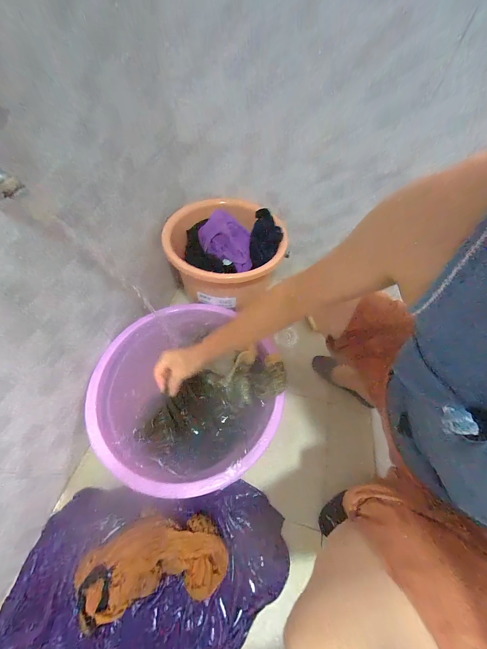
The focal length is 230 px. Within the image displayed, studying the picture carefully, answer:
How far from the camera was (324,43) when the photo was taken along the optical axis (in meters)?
0.39

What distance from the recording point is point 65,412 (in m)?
0.47

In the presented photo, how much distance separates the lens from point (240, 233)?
643 mm

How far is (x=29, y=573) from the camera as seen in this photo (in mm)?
454

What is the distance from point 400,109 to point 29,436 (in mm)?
952

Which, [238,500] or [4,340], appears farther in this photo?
[238,500]

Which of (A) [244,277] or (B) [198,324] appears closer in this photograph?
(A) [244,277]

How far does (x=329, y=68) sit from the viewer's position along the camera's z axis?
432 mm

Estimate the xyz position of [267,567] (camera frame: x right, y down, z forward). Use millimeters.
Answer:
(49, 495, 477)

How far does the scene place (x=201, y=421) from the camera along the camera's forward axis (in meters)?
0.50

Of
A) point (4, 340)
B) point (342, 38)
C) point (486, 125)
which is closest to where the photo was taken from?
point (4, 340)

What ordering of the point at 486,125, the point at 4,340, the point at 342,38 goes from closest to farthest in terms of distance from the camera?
the point at 4,340 < the point at 342,38 < the point at 486,125

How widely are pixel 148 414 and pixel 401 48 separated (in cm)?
83.0

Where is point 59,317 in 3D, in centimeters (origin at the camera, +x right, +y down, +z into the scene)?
(-33.3, -1.2, 42.4)

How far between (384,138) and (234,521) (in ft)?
2.98

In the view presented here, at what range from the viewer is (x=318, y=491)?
0.56 metres

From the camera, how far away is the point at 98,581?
1.403 feet

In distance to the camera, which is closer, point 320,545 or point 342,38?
point 342,38

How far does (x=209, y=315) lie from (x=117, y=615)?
0.60 metres

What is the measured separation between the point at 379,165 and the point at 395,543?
72.2 centimetres

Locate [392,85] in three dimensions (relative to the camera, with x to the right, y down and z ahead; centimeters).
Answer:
(28.9, -46.2, 45.4)

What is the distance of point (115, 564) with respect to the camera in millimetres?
433

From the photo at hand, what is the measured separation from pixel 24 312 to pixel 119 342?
0.681 feet
